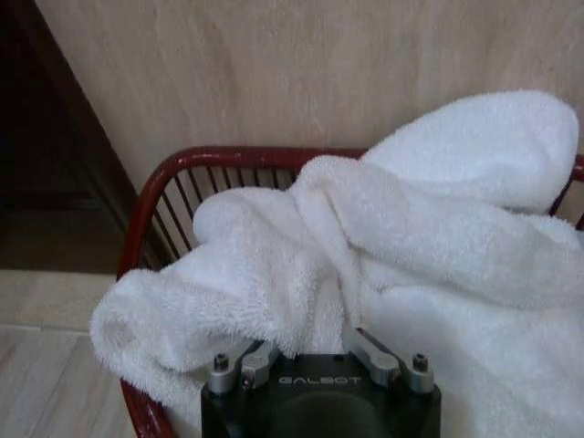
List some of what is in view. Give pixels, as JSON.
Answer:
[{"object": "hamper", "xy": [160, 204]}, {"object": "towel", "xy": [365, 265]}]

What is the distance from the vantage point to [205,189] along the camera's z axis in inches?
12.14
